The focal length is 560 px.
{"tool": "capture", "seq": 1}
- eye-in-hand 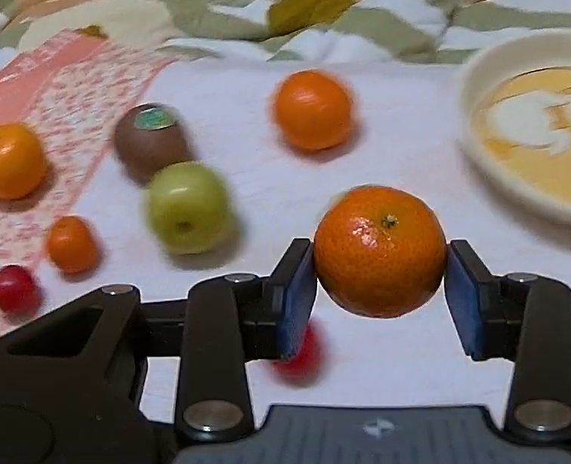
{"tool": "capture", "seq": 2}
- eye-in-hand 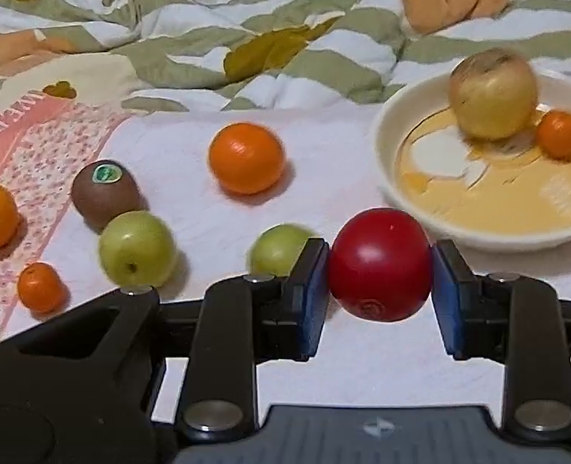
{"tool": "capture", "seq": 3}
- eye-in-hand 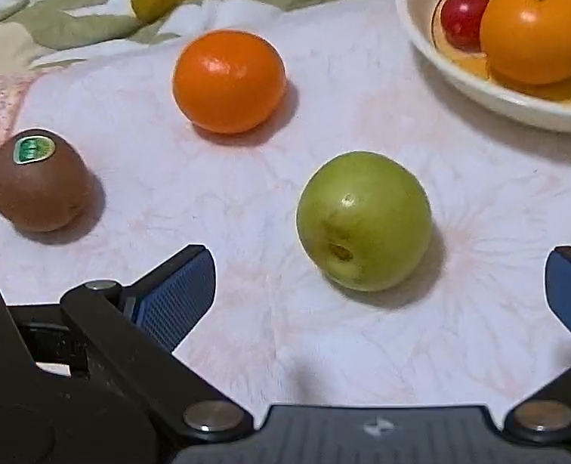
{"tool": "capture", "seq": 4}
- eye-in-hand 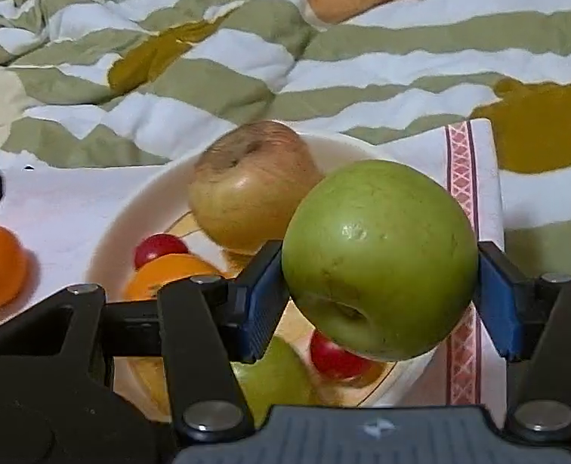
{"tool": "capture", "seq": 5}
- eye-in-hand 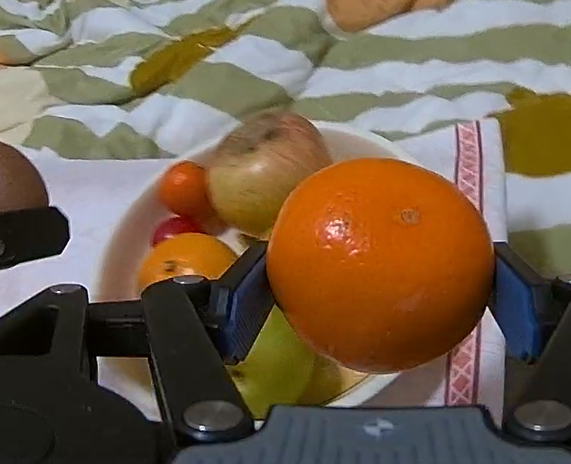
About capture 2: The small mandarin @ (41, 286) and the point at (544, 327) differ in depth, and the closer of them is the point at (544, 327).
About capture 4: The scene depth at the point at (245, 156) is 282 millimeters.
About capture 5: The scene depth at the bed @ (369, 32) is 787 millimeters.
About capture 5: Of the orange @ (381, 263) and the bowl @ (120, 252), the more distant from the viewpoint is the bowl.
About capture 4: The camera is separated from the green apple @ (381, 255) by 115 millimeters.
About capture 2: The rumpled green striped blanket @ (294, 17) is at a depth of 981 millimeters.
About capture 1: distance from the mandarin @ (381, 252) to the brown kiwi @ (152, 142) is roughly 267 millimeters
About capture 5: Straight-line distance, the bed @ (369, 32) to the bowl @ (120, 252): 594 millimeters.
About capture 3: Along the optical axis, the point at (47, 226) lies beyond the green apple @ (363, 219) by 71 millimeters.
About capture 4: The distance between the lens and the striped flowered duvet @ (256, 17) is 738 millimeters.
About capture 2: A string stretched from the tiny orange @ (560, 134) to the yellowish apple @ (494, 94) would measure 59 millimeters.
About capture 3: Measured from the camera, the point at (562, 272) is 117 millimeters away.
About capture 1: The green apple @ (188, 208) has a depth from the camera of 314 millimeters.
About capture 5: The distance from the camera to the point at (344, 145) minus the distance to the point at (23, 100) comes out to -507 millimeters.
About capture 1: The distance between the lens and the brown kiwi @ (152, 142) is 365 millimeters.
